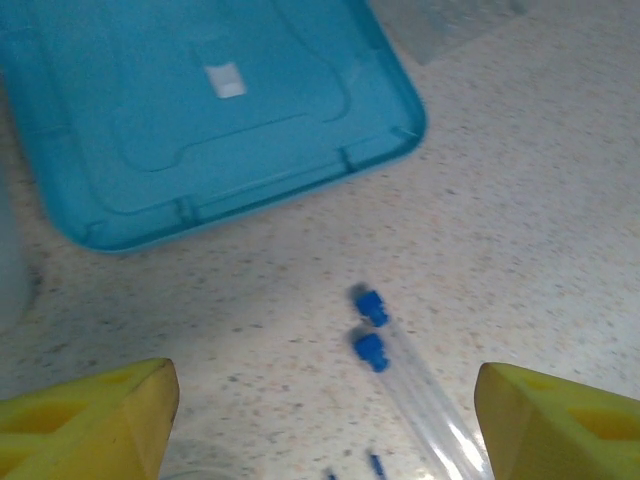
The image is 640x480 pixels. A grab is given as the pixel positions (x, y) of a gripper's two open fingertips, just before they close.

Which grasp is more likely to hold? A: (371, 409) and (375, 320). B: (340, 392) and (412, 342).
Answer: B

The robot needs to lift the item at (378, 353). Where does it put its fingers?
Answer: [[340, 369], [395, 341]]

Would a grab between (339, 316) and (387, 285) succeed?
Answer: Yes

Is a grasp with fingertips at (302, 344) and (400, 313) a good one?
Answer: No

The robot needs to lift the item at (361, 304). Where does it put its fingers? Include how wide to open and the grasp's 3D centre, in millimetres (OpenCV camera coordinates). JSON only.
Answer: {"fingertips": [[337, 304], [400, 313]], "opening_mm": 40, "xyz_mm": [30, 42, 236]}

